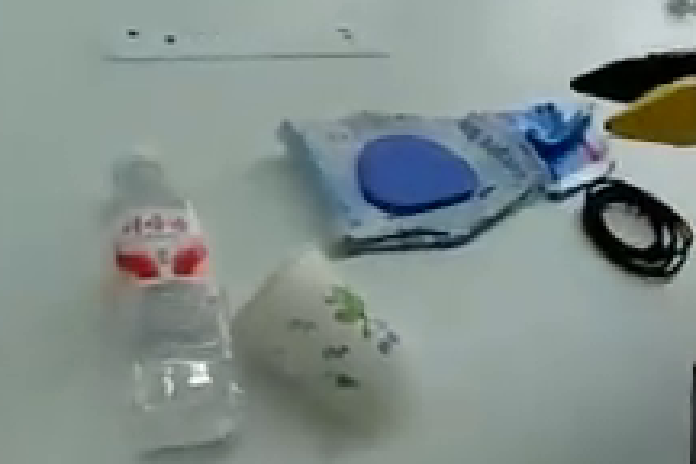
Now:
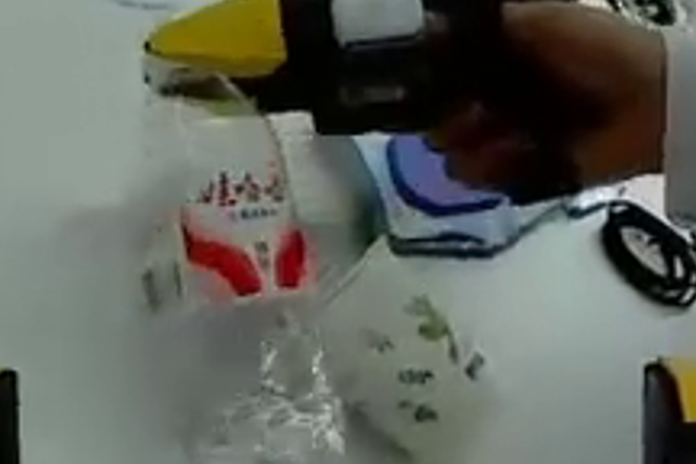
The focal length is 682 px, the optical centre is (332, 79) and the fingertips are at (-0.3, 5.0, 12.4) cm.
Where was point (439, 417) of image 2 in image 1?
[359, 386]
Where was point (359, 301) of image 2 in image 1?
[284, 293]
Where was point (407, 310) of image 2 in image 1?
[326, 299]
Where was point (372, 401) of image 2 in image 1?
[302, 374]
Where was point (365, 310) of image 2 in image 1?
[289, 301]
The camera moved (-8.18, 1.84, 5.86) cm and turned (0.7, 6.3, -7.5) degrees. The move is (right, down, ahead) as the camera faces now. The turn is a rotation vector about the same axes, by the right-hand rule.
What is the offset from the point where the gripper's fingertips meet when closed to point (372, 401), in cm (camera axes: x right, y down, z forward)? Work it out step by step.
In image 1: (302, 374)
Lens distortion: large, but it has little effect on this depth
Without the rotation = (302, 374) rotated by (-0.7, -6.3, 7.5) degrees = (186, 377)
Shift in x = 186 − 372 = -186 px
Pixels from centre = 186 − 332 = -146 px
Depth = (focal length × move right − pixels from centre × move ahead) / shift = (682 × (-8.18) − (-146) × 5.86) / (-186) = (-5578.76 − (-855.56)) / (-186) = -4723.2 / (-186) = 25.4 cm
Right of the camera ≈ 1.6 cm
Down from the camera ≈ 13.0 cm
Offset = (right, down, depth) − fingertips = (1.6, 13.0, 25.4) − (-0.3, 5.0, 12.4) = (1.9, 8.0, 13.0) cm
Is that point where the fingertips would close? no
